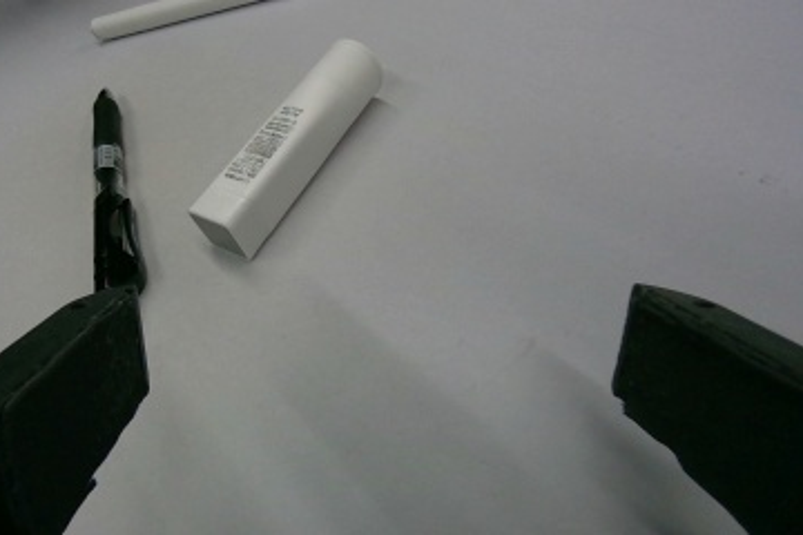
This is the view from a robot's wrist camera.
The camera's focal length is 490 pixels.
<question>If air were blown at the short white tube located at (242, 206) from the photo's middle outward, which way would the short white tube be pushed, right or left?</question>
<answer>left</answer>
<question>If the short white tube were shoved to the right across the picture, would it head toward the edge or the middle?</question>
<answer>the middle</answer>
